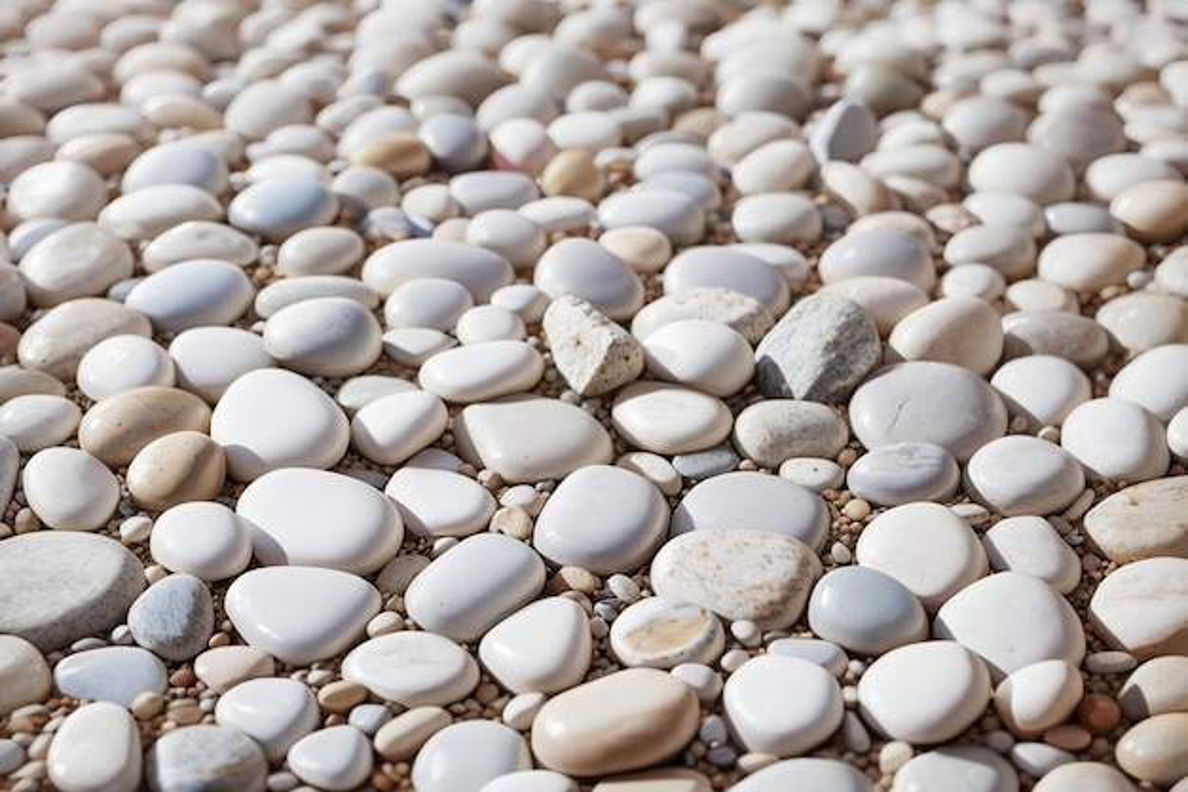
Find the distance between the tan oval pebble at pixel 606,716 and the camera.
That's 45.8 cm.

How far away from the viewer does the smooth white stone at pixel 739,574 sit?
It's about 50.1 cm away.

distance from camera to the gray speckled stone at pixel 818,350?
The camera is 57.1 cm from the gray speckled stone at pixel 818,350.

quick q: the spot at 376,173 farther from cam than the spot at 312,555? Answer yes or no.
yes

Distance to the spot at 674,228 exceeds distance to the flat white stone at pixel 319,521 by how much?
Roughly 13.9 cm farther from the camera.

